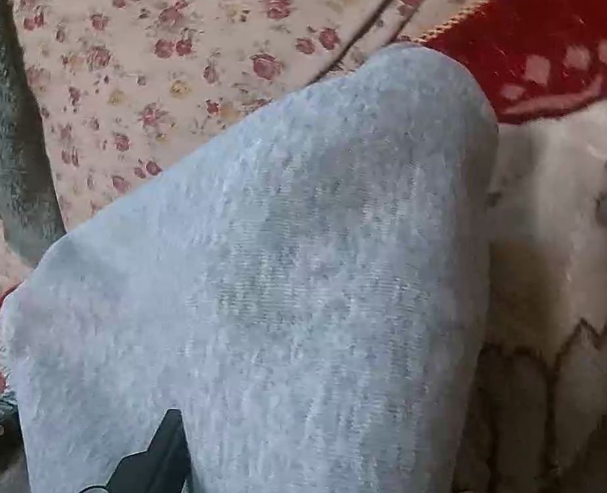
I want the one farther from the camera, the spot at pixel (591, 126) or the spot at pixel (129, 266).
the spot at pixel (591, 126)
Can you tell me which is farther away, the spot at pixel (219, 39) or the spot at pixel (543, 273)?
the spot at pixel (219, 39)
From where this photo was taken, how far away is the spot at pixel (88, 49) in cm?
41.4 centimeters
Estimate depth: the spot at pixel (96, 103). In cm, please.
45.4 centimeters
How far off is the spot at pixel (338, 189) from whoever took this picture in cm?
9.3 centimeters
